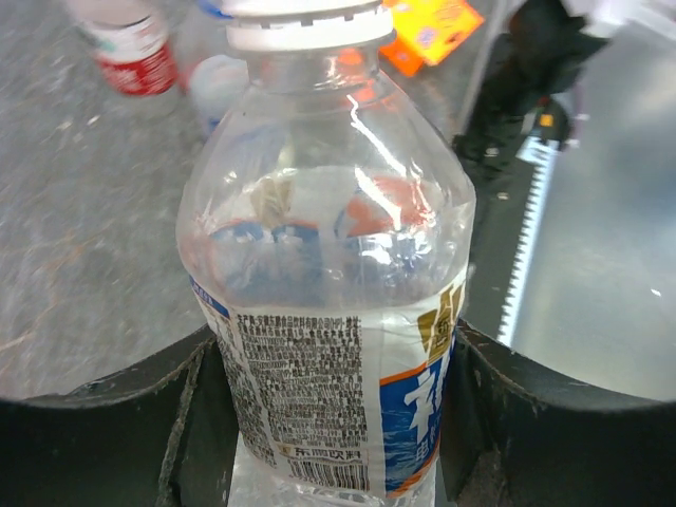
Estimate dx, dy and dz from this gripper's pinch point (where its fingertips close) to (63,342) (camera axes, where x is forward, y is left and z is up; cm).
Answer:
(20.3, 23.9, -5.6)

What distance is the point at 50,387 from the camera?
34.1 centimetres

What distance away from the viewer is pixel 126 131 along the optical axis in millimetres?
411

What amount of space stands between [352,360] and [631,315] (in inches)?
20.28

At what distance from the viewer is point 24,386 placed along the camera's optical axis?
33.8 centimetres

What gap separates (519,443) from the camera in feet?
0.239

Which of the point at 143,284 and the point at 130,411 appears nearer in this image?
the point at 130,411

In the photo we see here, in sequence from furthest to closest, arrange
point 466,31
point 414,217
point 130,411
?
point 466,31
point 414,217
point 130,411

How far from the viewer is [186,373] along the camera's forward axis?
8.5 cm

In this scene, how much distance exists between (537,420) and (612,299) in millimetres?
497

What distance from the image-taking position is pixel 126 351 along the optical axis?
36.0 centimetres

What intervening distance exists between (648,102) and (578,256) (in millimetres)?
280

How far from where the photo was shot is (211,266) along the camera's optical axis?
3.29 inches

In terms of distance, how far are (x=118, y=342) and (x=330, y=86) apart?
1.172 feet

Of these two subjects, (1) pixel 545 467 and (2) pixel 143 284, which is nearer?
(1) pixel 545 467

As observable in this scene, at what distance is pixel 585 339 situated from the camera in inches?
17.93

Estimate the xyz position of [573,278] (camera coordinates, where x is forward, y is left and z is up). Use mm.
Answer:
(473, -263, -27)

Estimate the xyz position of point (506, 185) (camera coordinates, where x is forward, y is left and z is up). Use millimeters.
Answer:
(487, -191, 82)

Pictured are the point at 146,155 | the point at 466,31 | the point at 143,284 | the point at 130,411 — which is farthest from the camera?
the point at 466,31

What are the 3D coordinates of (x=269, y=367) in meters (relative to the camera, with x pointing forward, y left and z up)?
(0.090, 0.016, -0.024)

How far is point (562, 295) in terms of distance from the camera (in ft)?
1.524

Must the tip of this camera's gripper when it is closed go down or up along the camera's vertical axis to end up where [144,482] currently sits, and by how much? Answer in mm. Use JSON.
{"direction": "down", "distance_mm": 17}

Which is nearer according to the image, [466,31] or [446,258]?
[446,258]

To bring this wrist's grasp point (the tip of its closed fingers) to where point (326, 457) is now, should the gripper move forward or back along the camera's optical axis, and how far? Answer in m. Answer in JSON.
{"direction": "back", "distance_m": 0.046}

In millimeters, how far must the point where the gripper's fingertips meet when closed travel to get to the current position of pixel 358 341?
67

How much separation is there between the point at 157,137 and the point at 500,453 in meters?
0.430

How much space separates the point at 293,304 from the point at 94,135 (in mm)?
419
